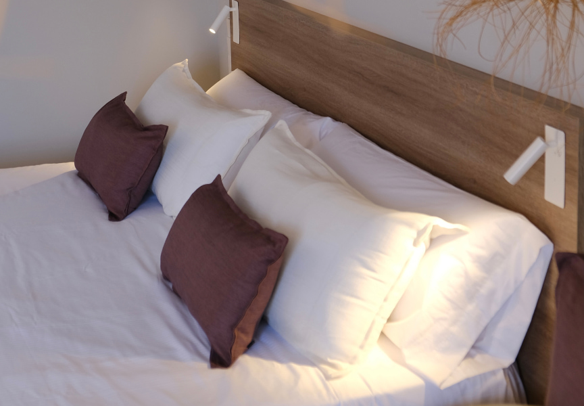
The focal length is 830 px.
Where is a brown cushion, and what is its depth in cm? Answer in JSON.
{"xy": [222, 269], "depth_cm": 207.9}
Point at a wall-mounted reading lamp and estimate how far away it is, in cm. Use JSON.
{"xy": [551, 164], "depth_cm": 196.5}
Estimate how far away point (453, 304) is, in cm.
204.2
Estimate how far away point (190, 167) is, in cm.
270.7
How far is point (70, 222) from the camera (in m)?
2.713
